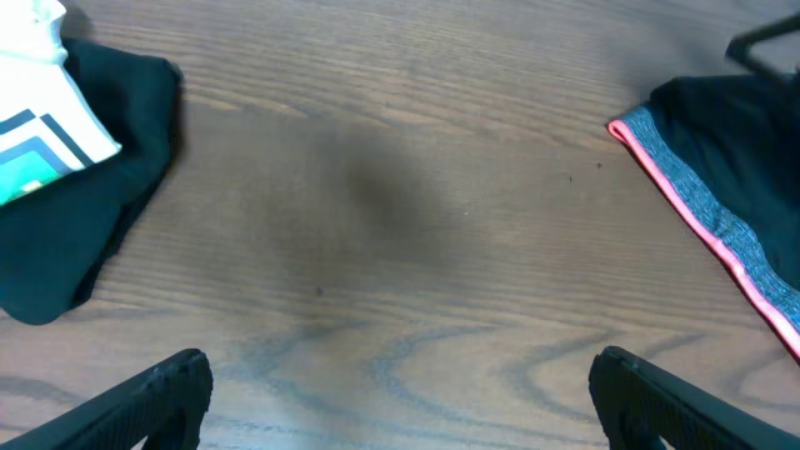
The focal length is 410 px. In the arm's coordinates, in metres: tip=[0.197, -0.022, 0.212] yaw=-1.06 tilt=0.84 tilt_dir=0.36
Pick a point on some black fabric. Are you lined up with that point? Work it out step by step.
Black fabric: at (65, 225)
Spot straight below the gripper: (349, 379)
Offset right in the image ≈ -0.197 m
Offset up in the image ≈ 0.093 m
Image right, in the arm's axes = (cos(yaw), sin(yaw)) = (cos(-1.06), sin(-1.06)) = (0.489, -0.872)
Image up, in the arm's axes = (-sin(yaw), cos(yaw)) = (0.872, 0.489)
Move = offset right × image right + offset up × image up = -0.197 × (0.489, -0.872) + 0.093 × (0.872, 0.489) = (-0.015, 0.217) m
New position = tip + move = (0.197, -0.022) + (-0.015, 0.217) = (0.182, 0.195) m
Distance to move = √((-0.015)² + 0.217²) = 0.218 m
Lined up (within 0.02 m)? 0.218 ≥ 0.02, so no
